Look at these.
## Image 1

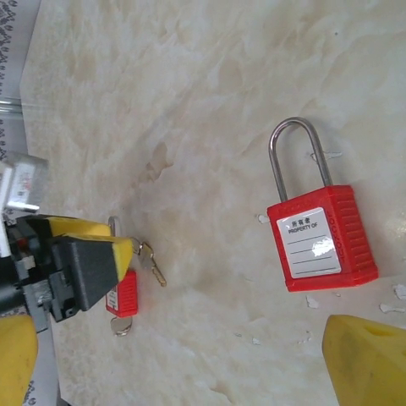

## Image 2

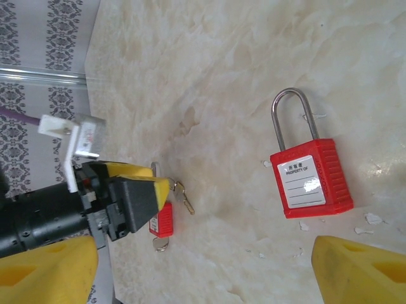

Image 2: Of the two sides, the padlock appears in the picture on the right.
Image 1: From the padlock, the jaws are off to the left as seen in the photo.
